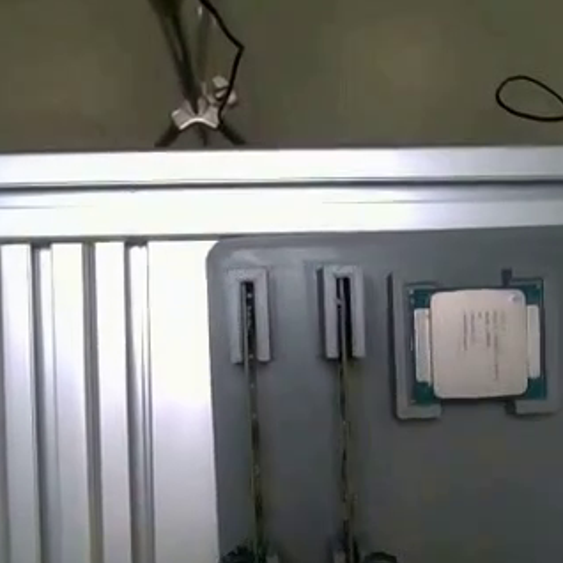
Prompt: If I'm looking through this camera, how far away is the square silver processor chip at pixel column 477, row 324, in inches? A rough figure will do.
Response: About 11 in.

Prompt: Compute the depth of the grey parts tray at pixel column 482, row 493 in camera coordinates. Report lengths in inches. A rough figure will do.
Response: About 11 in.

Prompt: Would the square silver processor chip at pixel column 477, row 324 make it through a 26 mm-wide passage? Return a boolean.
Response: False

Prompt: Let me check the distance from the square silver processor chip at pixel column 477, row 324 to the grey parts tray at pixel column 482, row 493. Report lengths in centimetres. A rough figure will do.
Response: About 7 cm.

